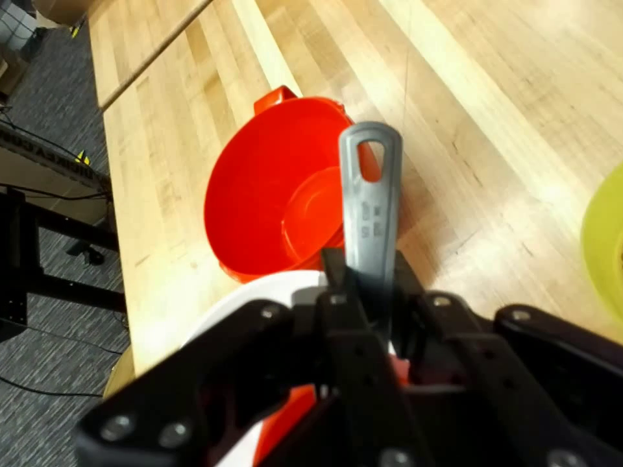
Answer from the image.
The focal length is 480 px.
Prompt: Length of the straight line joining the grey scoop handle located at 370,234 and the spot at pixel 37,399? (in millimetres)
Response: 2138 mm

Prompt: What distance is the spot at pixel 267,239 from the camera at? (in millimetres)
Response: 395 mm

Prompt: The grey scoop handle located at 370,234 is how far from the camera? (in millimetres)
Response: 147 mm

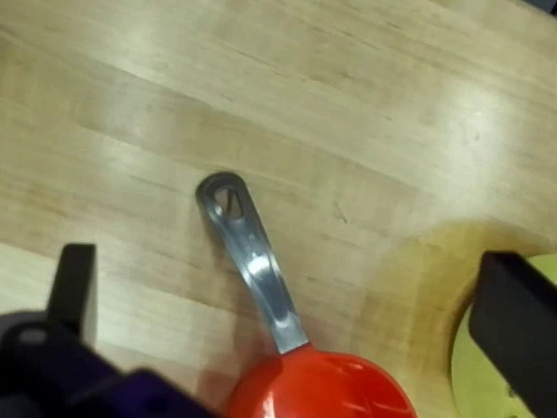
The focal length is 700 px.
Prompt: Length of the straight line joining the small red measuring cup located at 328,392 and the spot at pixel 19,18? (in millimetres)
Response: 193 mm

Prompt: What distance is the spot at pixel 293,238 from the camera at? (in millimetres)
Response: 312 mm

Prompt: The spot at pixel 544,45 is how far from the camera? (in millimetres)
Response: 357 mm

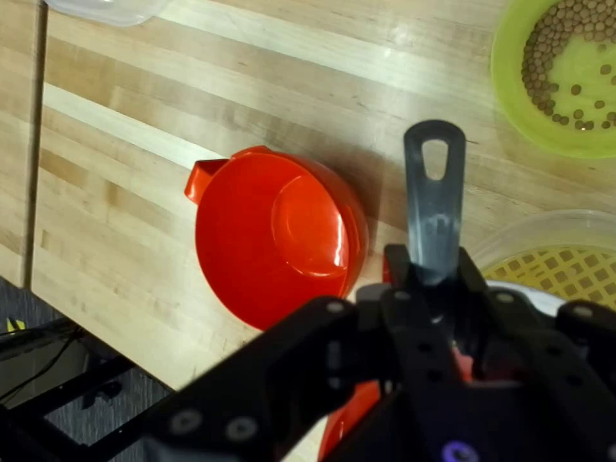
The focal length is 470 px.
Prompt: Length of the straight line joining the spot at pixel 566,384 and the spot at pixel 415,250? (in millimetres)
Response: 65 mm

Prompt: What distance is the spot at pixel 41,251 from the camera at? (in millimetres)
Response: 624 mm

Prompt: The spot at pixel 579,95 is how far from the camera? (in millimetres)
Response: 290 mm

